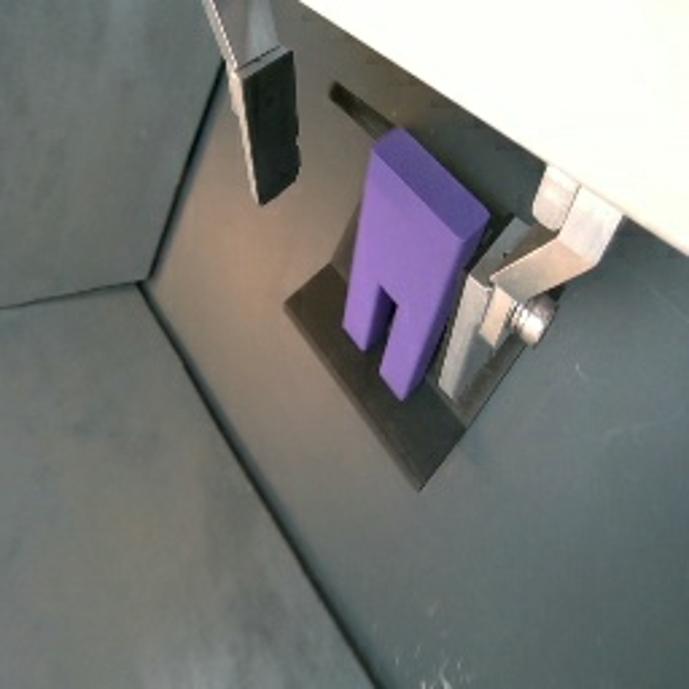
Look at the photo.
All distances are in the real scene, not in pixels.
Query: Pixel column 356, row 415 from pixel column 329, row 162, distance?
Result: 5.2 inches.
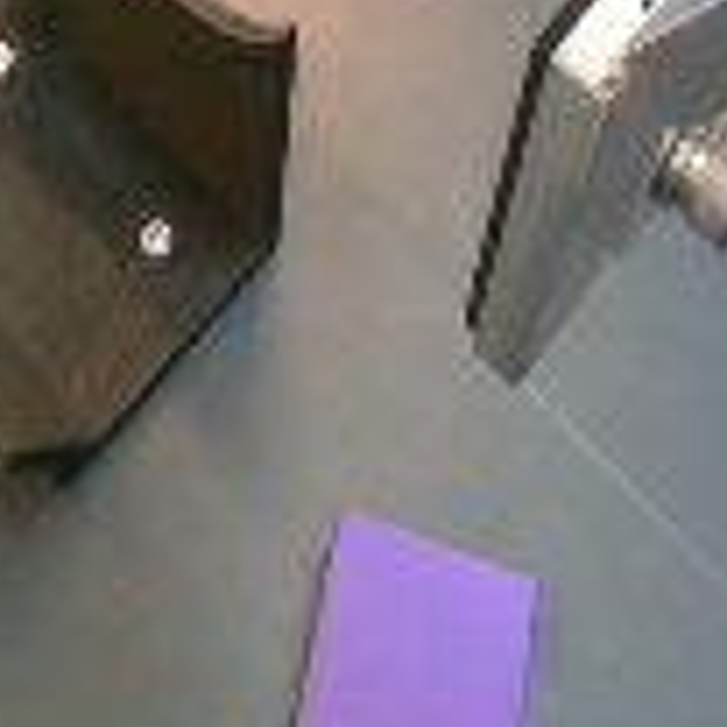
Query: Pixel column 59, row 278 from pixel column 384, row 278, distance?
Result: 3.9 inches.
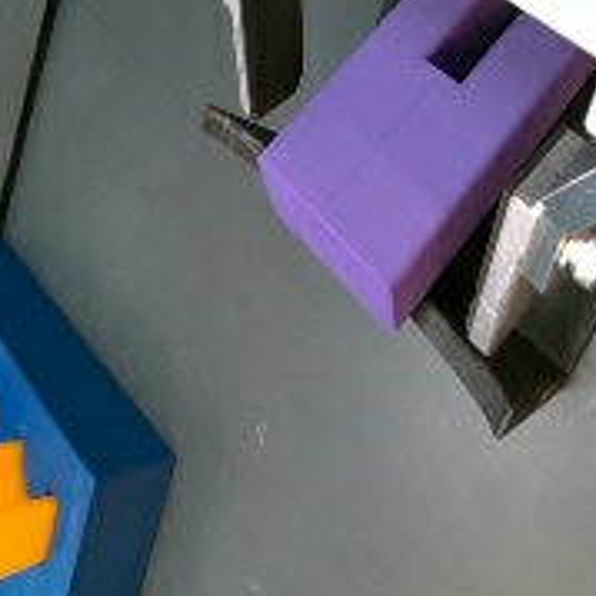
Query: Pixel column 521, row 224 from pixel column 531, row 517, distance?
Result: 4.4 inches.
